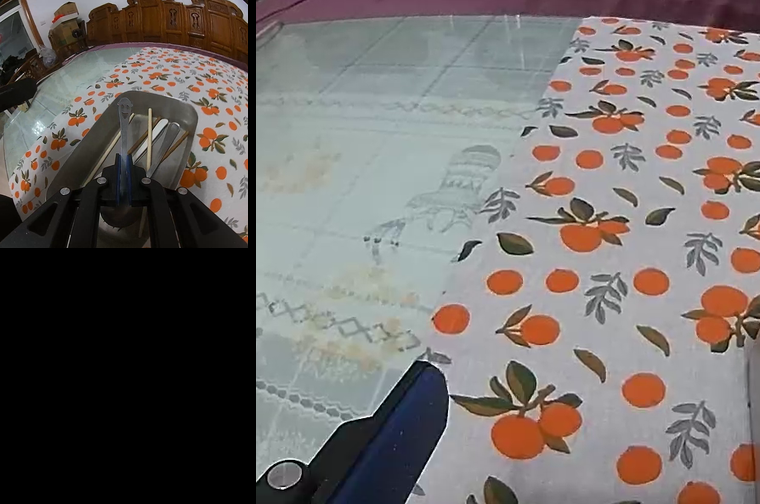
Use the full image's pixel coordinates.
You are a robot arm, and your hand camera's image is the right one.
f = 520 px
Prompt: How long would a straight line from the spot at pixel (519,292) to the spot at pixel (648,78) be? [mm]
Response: I get 288 millimetres.

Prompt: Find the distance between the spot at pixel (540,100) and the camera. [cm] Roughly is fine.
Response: Roughly 47 centimetres.

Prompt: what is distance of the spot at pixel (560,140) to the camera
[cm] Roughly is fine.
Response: About 42 centimetres from the camera.

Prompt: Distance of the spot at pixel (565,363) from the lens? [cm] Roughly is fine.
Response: The depth is 28 centimetres.

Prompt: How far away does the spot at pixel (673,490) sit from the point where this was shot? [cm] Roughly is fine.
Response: Roughly 22 centimetres.

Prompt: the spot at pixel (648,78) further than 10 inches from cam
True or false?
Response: True

